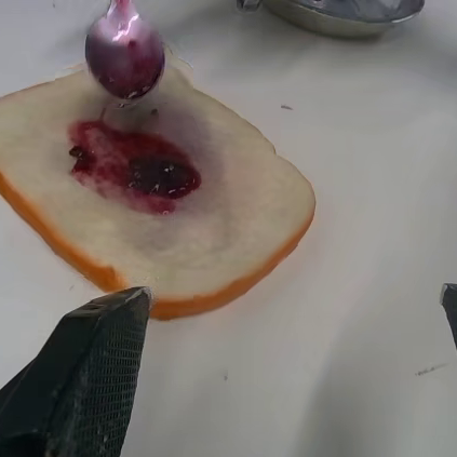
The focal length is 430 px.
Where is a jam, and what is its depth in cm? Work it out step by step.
Pixel: (133, 166)
Opposite edges: (69, 153), (198, 185)
Size in pixels = sqrt((198 - 69)^2 + (185 - 153)^2) = 133 px
Real size ≈ 5.2 cm
Depth = focal length * real size / size in pixels = 430 * 5.2 / 133 = 16.8 cm
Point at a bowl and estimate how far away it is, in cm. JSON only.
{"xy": [349, 17], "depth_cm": 26.7}
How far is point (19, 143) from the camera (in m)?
0.167
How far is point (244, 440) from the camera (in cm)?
13.2
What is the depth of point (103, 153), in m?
0.171
